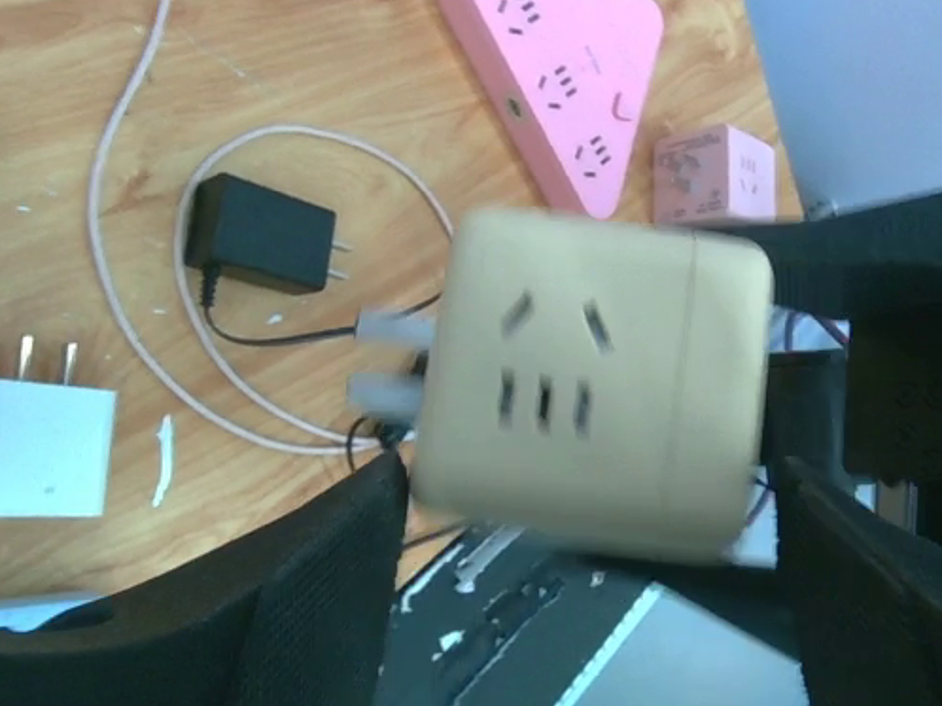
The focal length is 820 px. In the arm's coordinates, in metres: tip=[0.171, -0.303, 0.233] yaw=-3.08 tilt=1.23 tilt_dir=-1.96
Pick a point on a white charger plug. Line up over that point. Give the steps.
White charger plug: pixel (31, 428)
Where the gripper would land: (591, 467)
Gap right in the image ≈ -0.035 m
Gap up in the image ≈ 0.011 m
Image right, in the arm's axes = (cos(yaw), sin(yaw)) = (cos(-3.08), sin(-3.08)) = (-0.998, -0.062)
Image up, in the arm's axes = (-sin(yaw), cos(yaw)) = (0.062, -0.998)
Move = gap right * image right + gap up * image up = -0.035 * (-0.998, -0.062) + 0.011 * (0.062, -0.998) = (0.036, -0.009) m
New position = tip + move = (0.171, -0.303) + (0.036, -0.009) = (0.207, -0.312) m
Distance to move = sqrt(0.036^2 + (-0.009)^2) = 0.037 m
Already lined up (within 0.02 m)? 0.037 >= 0.02, so no
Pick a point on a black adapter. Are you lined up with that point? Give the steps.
Black adapter: pixel (260, 235)
Where the gripper would land: (591, 467)
Gap right in the image ≈ 0.032 m (measured parallel to the ground, though from here the point appears left of the landing spot)
Gap up in the image ≈ 0.089 m
Image right, in the arm's axes = (cos(yaw), sin(yaw)) = (cos(-3.08), sin(-3.08)) = (-0.998, -0.062)
Image up, in the arm's axes = (-sin(yaw), cos(yaw)) = (0.062, -0.998)
Move = gap right * image right + gap up * image up = 0.032 * (-0.998, -0.062) + 0.089 * (0.062, -0.998) = (-0.026, -0.091) m
New position = tip + move = (0.171, -0.303) + (-0.026, -0.091) = (0.145, -0.394) m
Distance to move = sqrt((-0.026)^2 + (-0.091)^2) = 0.095 m
Lined up (within 0.02 m)? 0.095 >= 0.02, so no
